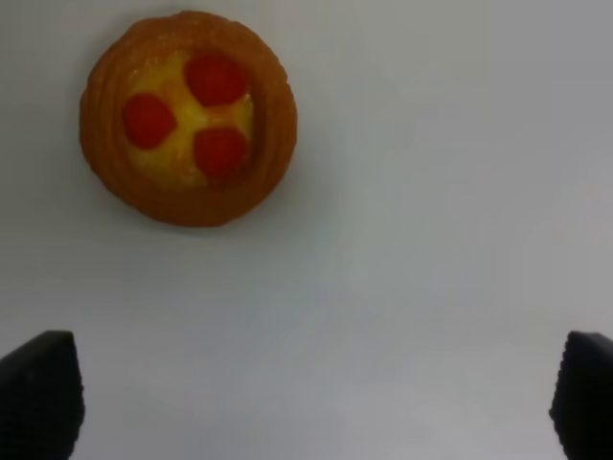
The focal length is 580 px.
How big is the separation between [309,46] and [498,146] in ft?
0.263

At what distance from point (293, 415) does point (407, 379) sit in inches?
1.70

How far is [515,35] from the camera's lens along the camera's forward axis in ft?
0.731

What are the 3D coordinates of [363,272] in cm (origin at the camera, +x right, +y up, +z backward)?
(2.2, -1.4, -21.1)

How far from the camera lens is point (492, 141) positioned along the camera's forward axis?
0.719 ft

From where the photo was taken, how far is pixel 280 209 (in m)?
0.209

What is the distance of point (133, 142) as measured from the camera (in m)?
0.181

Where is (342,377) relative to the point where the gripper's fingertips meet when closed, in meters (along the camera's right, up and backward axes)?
(0.009, -0.021, -0.088)

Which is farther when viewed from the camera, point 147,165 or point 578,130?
point 578,130

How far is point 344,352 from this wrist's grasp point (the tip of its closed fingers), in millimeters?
90

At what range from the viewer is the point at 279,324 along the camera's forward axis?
0.206m

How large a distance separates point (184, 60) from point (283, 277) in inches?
3.16

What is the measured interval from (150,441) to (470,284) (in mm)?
126

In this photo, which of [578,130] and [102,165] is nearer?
[102,165]

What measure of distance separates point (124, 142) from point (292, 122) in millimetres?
54

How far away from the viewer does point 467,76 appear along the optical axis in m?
0.220

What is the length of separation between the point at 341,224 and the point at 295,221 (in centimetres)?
1.7

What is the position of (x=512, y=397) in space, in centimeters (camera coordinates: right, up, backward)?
(7.7, -6.0, -21.4)

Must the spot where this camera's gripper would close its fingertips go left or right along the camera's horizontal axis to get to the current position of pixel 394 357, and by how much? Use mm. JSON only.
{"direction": "right", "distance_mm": 28}

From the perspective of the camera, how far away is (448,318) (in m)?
0.213

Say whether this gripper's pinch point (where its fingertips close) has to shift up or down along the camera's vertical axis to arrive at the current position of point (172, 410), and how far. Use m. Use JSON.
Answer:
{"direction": "down", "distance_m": 0.030}

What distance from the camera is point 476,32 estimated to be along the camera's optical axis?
0.726 feet

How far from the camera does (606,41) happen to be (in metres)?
0.227

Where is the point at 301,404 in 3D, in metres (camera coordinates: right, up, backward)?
(-0.001, -0.061, -0.205)
